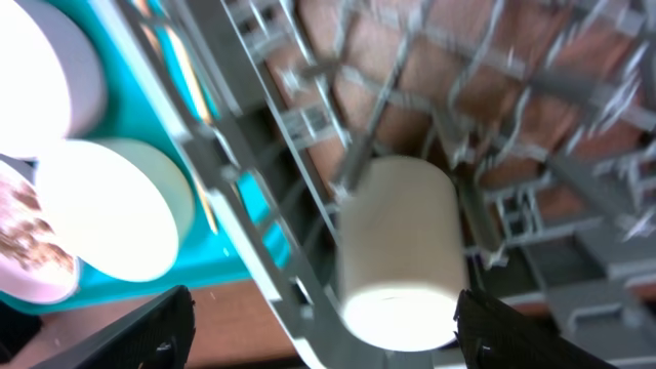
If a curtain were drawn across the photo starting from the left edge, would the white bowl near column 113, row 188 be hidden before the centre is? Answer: Yes
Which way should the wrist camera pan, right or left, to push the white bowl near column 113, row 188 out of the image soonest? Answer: Right
